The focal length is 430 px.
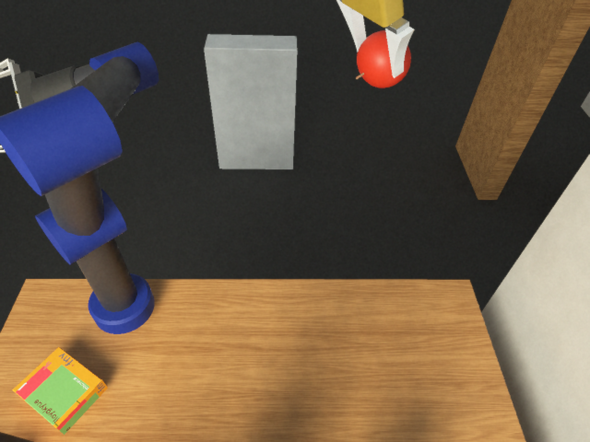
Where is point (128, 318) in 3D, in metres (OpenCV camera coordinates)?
(-0.235, 0.137, 0.612)

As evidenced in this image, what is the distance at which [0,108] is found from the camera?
2.330 meters

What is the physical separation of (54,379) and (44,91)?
41.8cm

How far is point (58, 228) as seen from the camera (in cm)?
47.2

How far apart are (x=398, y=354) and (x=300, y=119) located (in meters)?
1.882

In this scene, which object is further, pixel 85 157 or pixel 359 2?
pixel 359 2

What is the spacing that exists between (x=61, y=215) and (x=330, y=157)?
1.774 meters

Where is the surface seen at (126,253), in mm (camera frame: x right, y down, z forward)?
(-662, 129, 1706)

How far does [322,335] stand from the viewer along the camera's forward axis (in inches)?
25.20

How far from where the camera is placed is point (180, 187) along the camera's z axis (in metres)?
1.965

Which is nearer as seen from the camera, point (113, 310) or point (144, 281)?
point (113, 310)

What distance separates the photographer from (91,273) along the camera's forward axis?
546mm

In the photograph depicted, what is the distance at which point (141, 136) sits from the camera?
2.203m

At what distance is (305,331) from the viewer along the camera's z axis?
0.644 m

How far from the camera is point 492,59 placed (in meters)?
1.839

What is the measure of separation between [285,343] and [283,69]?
130.3 centimetres

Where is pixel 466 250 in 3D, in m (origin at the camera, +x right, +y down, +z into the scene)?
(0.698, 0.122, 1.769)

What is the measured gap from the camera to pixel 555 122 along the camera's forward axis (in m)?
2.399

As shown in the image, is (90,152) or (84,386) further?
(84,386)

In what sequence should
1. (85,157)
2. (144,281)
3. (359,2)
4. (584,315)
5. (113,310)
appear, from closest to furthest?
1. (85,157)
2. (359,2)
3. (584,315)
4. (113,310)
5. (144,281)

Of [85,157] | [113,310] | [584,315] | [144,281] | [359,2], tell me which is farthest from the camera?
[144,281]

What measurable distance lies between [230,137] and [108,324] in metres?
1.410

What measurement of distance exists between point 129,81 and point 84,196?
21.5cm
